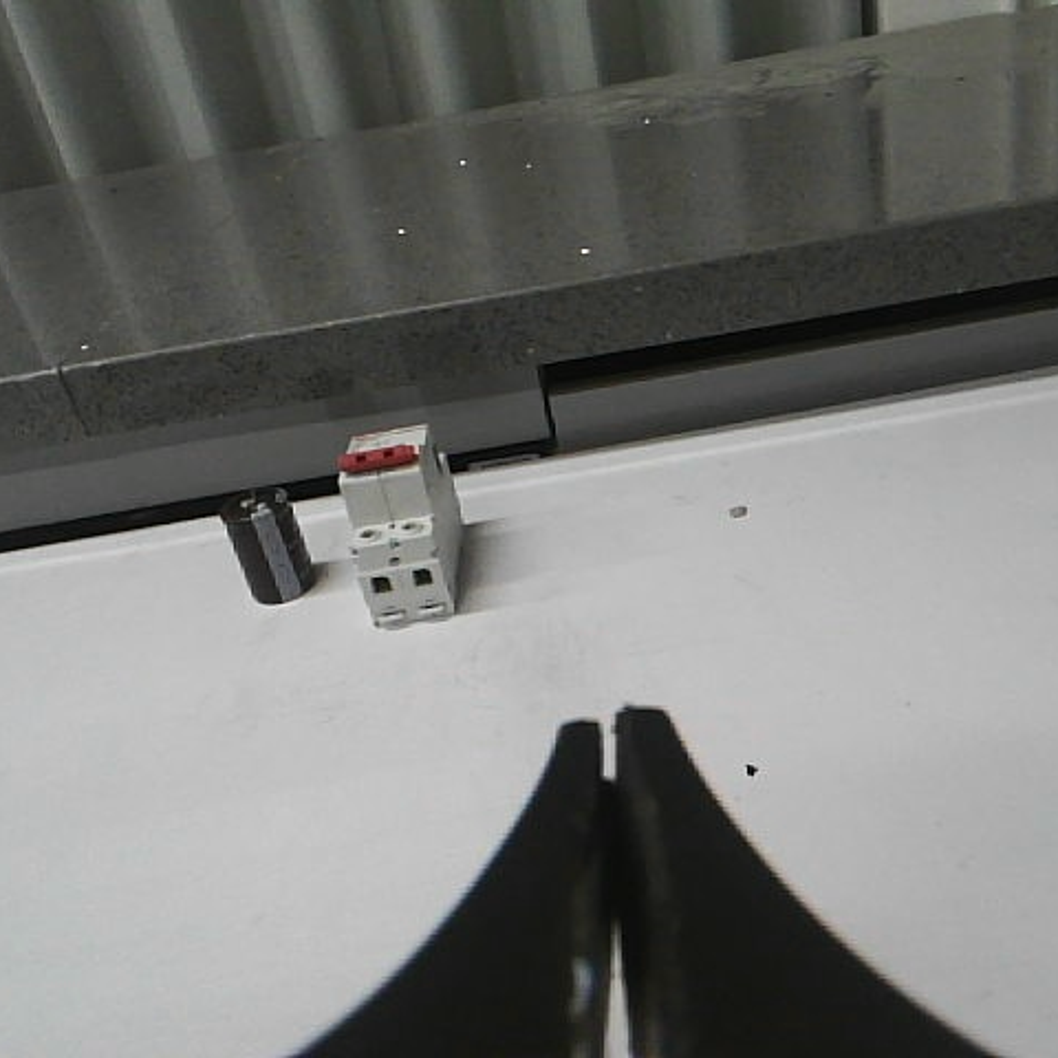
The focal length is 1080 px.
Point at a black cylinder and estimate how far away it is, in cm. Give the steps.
Position in the image: (261, 519)
Endpoints: (249, 493), (290, 600)
Apparent size = sqrt((290 - 249)**2 + (600 - 493)**2) = 115 px
Actual size ~ 5.2 cm
Depth = focal length * actual size / apparent size = 1080 * 5.2 / 115 = 48.8 cm
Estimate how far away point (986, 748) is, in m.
0.352
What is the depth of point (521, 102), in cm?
105.5
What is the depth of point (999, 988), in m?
0.279
